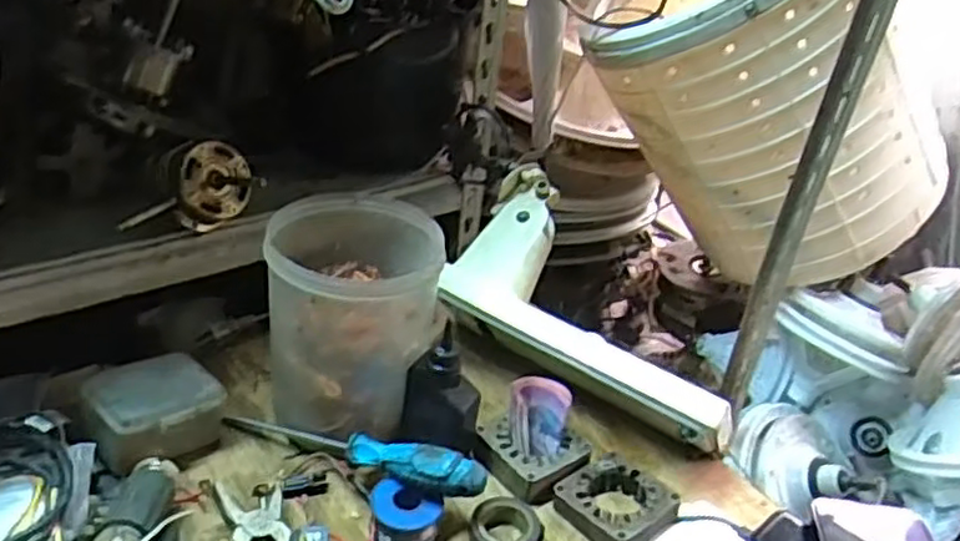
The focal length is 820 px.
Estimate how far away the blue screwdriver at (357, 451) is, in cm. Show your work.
Opposite edges: (229, 418), (472, 496)
Physical span across the view ≈ 20.4 cm
Apparent span = √((472 − 229)² + (496 − 418)²) = 255 px
Distance from the camera = focal length × physical span / apparent span = 820 × 20.4 / 255 = 65.6 cm
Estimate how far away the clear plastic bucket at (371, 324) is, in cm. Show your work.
Opposite edges: (341, 194), (343, 440)
Physical span across the view ≈ 20.6 cm
Apparent span = √((343 − 341)² + (440 − 194)²) = 246 px
Distance from the camera = focal length × physical span / apparent span = 820 × 20.6 / 246 = 68.7 cm
